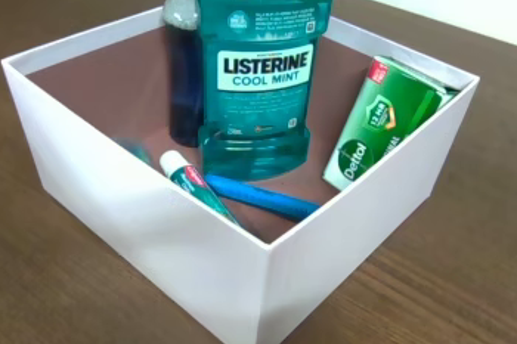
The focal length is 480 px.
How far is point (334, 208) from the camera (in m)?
0.20
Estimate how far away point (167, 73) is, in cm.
34.8
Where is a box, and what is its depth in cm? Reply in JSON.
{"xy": [248, 282], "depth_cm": 19.8}
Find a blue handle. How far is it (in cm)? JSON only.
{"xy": [278, 203], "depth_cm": 31.2}
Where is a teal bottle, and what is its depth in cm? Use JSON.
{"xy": [265, 8], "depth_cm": 25.3}
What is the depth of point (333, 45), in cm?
33.2
